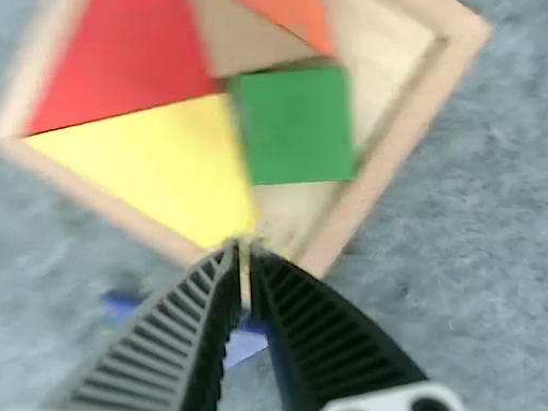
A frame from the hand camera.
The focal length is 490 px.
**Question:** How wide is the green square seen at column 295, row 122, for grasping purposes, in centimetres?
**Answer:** About 3.3 cm, judging by the image.

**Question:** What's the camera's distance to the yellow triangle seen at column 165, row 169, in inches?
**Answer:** 5.9 in from the camera.

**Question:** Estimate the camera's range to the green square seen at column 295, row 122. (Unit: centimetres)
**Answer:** The camera is 14.4 cm from the green square seen at column 295, row 122.

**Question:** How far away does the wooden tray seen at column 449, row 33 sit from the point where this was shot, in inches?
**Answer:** Depth: 5.3 in.

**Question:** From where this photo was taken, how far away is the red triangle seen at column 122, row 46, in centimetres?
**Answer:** The depth is 14.0 cm.

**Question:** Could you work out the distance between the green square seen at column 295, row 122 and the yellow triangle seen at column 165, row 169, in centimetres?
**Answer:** I get 4.2 cm.

